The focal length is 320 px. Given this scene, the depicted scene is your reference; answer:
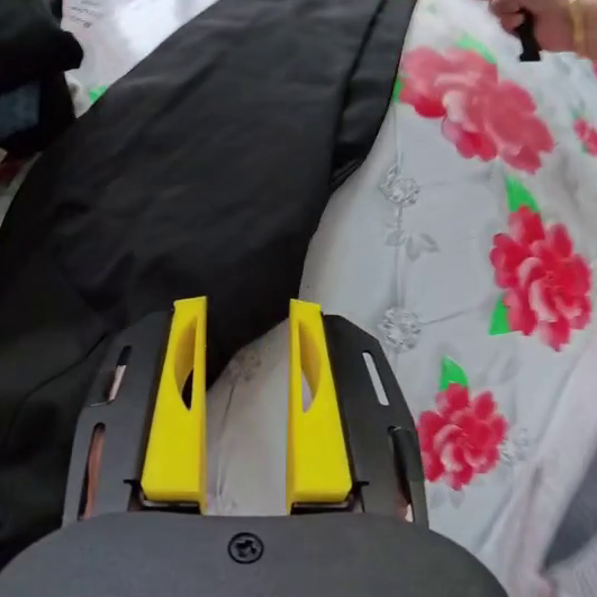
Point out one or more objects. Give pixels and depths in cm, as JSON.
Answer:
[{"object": "flowered bedsheet", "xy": [497, 226], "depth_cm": 25.8}, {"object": "black pants", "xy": [193, 170], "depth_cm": 25.0}]

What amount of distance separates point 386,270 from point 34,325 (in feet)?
0.974

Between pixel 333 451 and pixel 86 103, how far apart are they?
1.354 ft

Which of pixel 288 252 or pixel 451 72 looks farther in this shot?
pixel 451 72

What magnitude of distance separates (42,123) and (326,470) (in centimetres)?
36.8

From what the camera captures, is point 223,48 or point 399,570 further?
point 223,48

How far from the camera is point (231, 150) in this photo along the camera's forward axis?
0.256m

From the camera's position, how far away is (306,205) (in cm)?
24.8

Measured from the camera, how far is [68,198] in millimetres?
238

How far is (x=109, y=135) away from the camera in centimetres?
25.7

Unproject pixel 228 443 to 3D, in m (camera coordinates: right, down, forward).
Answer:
(-0.047, 0.103, 0.206)

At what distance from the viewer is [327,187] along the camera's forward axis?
0.257 m

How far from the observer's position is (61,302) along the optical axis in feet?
0.708

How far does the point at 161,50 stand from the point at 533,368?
52.3 cm

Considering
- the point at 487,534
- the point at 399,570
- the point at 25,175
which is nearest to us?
the point at 399,570

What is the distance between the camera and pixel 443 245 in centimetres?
25.0

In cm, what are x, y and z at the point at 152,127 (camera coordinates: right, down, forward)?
(-13.8, -16.9, 26.0)

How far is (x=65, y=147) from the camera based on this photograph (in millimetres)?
251
